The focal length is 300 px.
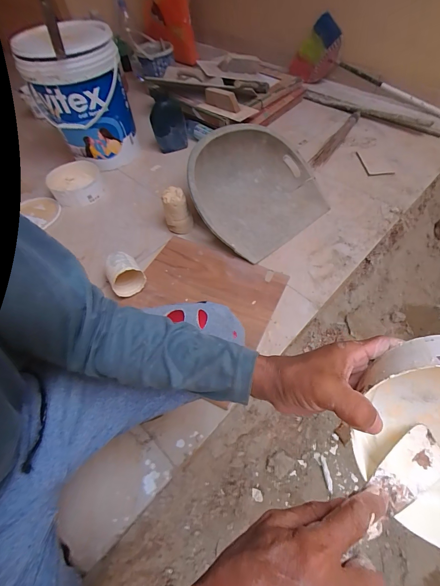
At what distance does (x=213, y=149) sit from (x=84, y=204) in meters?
0.498

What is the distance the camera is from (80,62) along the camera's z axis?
0.922 metres

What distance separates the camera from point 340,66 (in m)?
1.368

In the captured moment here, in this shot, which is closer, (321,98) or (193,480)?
(193,480)

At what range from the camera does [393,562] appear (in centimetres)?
61.2

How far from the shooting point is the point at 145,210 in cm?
106.6

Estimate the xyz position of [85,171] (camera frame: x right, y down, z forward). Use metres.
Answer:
(-0.518, -0.478, 1.170)

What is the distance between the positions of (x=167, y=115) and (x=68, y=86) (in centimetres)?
33.8

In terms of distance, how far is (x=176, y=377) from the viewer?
0.334 metres

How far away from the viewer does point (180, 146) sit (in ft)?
4.071

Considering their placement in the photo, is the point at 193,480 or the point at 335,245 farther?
the point at 335,245

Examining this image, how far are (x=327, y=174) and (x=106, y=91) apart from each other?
0.827 m

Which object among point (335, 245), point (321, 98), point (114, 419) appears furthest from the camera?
point (321, 98)

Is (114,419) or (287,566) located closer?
(287,566)

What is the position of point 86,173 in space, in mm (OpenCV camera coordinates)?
(-513, -470, 1173)

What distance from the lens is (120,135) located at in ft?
3.747

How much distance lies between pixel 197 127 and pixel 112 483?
1266mm

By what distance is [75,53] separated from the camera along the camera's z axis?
926 mm

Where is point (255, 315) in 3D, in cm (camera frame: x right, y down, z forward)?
(9.5, 5.6, 77.1)

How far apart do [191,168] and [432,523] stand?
0.879 meters

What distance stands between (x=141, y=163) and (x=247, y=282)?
71.6 centimetres

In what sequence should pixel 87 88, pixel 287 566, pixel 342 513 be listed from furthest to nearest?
pixel 87 88 > pixel 342 513 > pixel 287 566

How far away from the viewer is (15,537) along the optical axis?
0.371 metres
